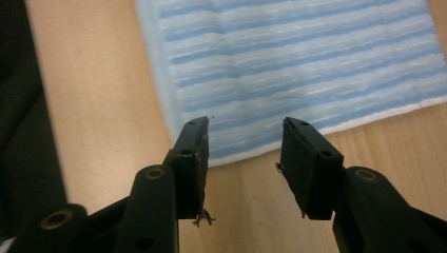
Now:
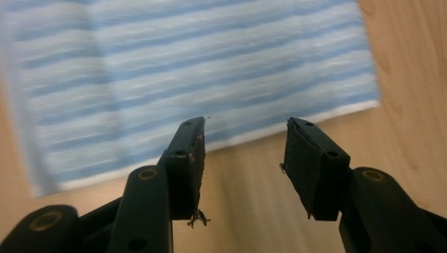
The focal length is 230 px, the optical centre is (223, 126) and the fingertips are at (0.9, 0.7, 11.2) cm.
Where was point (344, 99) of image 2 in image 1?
[427, 94]
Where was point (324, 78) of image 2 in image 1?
[408, 76]
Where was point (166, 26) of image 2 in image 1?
[279, 32]
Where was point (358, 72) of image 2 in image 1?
[436, 71]
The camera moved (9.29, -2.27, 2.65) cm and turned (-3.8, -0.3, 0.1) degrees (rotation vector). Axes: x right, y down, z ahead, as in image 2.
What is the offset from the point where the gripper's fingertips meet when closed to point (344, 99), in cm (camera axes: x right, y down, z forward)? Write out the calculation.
Match in image 1: (427, 94)
Lens distortion: small
Corrected for the turn = (427, 94) rotated by (3.8, 0.3, -0.1) degrees = (431, 78)
Disparity in x = 431 − 344 = 87 px
Pixels from centre = 431 − 223 = 208 px
Depth = (focal length × move right − pixels from centre × move ahead) ÷ disparity = (230 × 9.29 − 208 × 2.65) ÷ 87 = (2136.7 − 551.2) ÷ 87 = 1585.5 ÷ 87 = 18.2 cm
Right of the camera = (x − centre x) × depth ÷ focal length = (344 − 223) × 18.2 ÷ 230 = 9.6 cm
Down from the camera = (y − centre y) × depth ÷ focal length = (99 − 126) × 18.2 ÷ 230 = -2.1 cm
Offset = (right, down, depth) − fingertips = (9.6, -2.1, 18.2) − (0.9, 0.7, 11.2) = (8.7, -2.8, 7.0) cm
Between the fingers? no
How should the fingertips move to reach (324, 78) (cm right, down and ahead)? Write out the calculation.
Match in image 1: (408, 76)
Lens distortion: small
Corrected for the turn = (408, 76) rotated by (3.8, 0.3, -0.1) degrees = (413, 59)
Disparity in x = 413 − 324 = 89 px
Pixels from centre = 413 − 223 = 190 px
Depth = (focal length × move right − pixels from centre × move ahead) ÷ disparity = (230 × 9.29 − 190 × 2.65) ÷ 89 = (2136.7 − 503.5) ÷ 89 = 1633.2 ÷ 89 = 18.4 cm
Right of the camera = (x − centre x) × depth ÷ focal length = (324 − 223) × 18.4 ÷ 230 = 8.1 cm
Down from the camera = (y − centre y) × depth ÷ focal length = (78 − 126) × 18.4 ÷ 230 = -3.8 cm
Offset = (right, down, depth) − fingertips = (8.1, -3.8, 18.4) − (0.9, 0.7, 11.2) = (7.2, -4.5, 7.2) cm
Between the fingers? no
